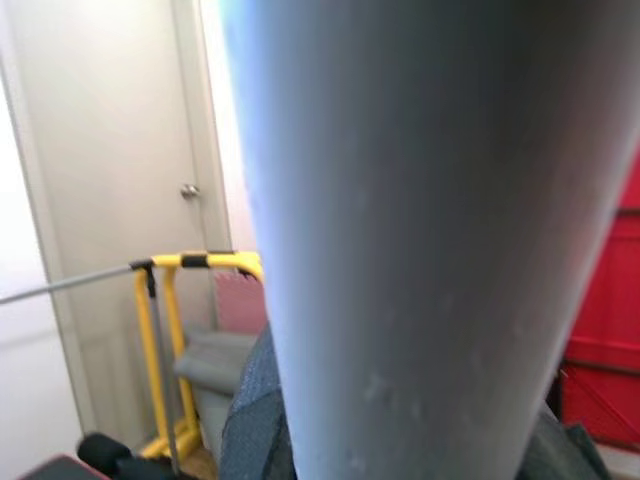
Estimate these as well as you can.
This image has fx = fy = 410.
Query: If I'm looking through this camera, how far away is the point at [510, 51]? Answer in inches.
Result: 2.2 inches
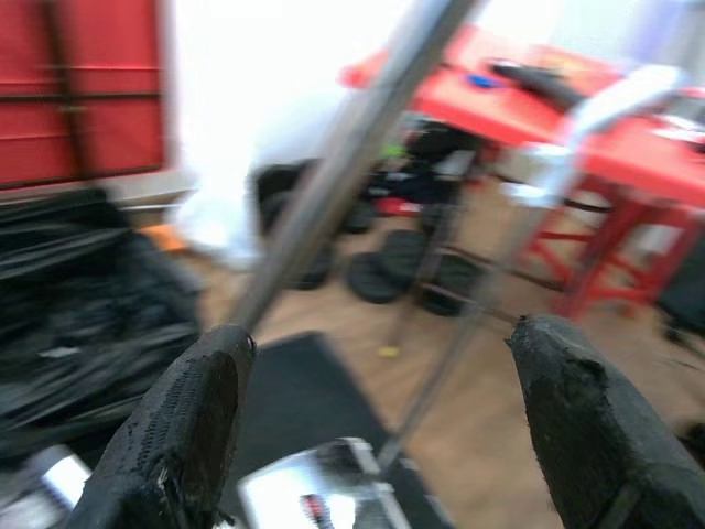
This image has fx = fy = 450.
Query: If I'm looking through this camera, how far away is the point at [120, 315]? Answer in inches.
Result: 38.5 inches
